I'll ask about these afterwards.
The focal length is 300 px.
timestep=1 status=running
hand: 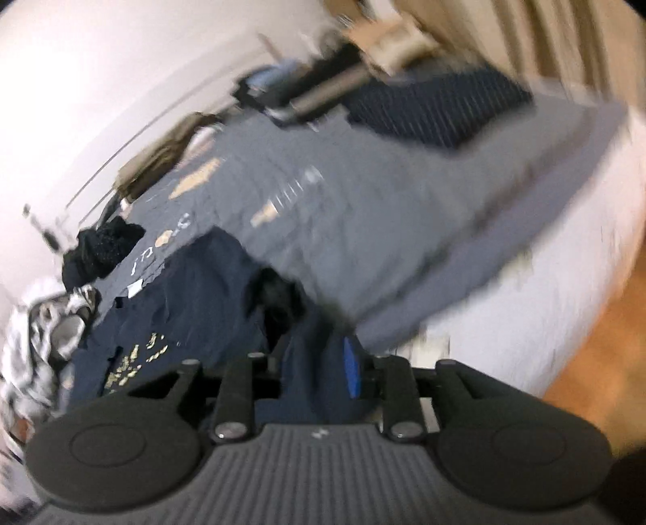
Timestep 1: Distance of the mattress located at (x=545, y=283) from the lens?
20.0 cm

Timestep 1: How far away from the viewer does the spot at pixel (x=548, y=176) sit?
25.5 cm

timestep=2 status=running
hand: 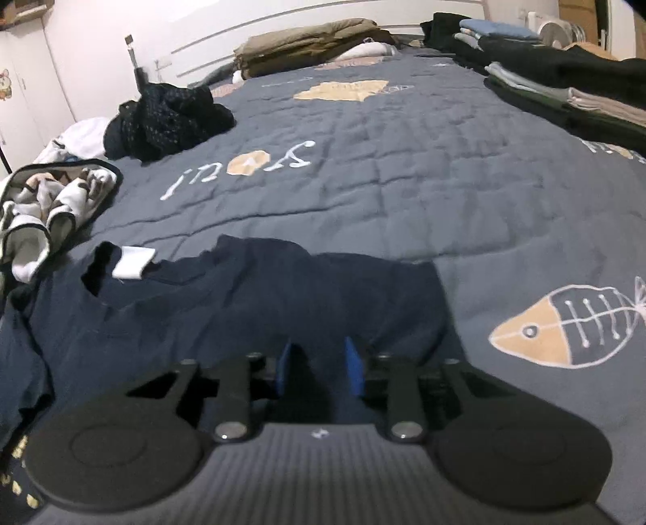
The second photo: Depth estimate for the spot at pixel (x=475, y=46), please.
58.7 cm

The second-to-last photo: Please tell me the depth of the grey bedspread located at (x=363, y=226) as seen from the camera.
31.7 cm

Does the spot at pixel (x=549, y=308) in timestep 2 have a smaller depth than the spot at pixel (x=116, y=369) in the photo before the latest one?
Yep

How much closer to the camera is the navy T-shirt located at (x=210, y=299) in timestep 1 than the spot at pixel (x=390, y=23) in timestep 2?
68.5 cm

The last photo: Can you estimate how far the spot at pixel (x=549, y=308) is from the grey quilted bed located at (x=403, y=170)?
18.4 cm

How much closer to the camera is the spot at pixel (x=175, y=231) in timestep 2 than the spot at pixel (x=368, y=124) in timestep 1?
24.3 cm

